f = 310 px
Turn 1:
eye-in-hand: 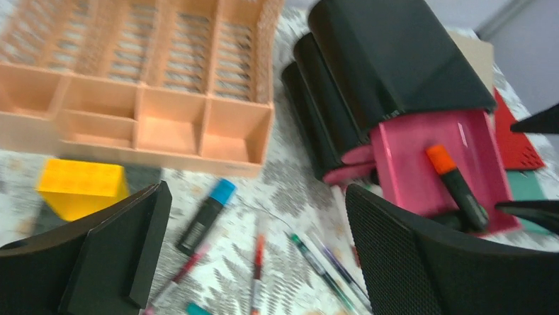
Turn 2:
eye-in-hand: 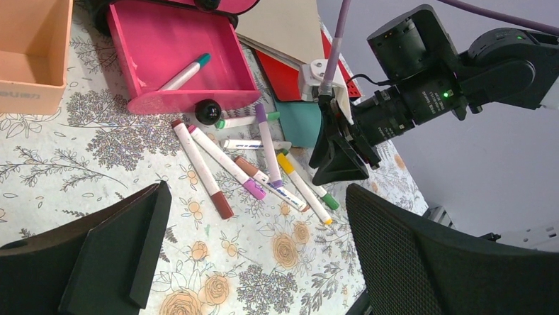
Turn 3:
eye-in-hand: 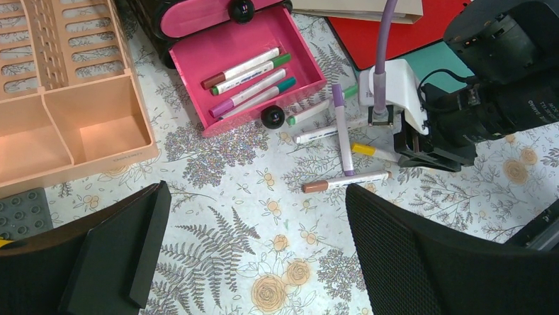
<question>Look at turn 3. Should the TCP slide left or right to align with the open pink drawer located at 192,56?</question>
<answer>left</answer>
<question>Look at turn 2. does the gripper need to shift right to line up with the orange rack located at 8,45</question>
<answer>No</answer>
